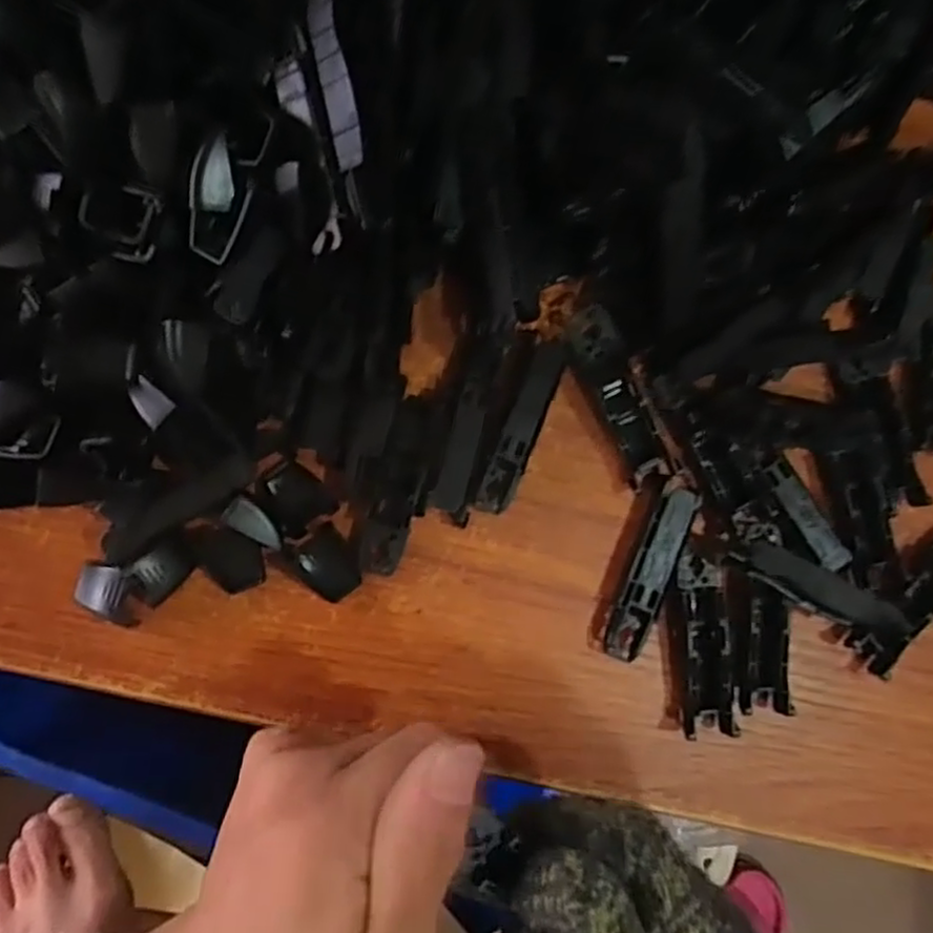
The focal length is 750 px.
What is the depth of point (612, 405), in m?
0.253
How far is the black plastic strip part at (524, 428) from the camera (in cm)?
25.7
